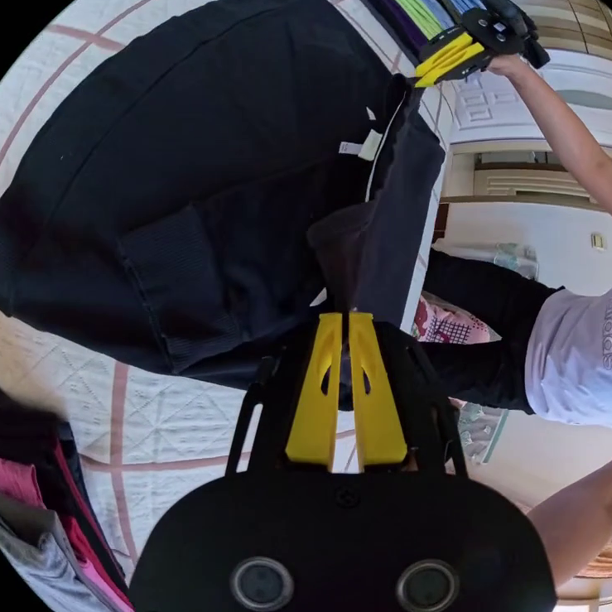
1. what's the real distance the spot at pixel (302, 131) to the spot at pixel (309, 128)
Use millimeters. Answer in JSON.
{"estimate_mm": 10}
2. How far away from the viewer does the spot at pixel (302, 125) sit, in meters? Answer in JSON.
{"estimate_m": 0.207}
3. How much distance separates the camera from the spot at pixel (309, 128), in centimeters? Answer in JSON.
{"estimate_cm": 21.1}
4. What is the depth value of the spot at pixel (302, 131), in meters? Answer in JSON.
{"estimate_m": 0.208}
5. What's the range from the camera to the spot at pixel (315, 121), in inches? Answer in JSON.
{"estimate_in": 8.4}
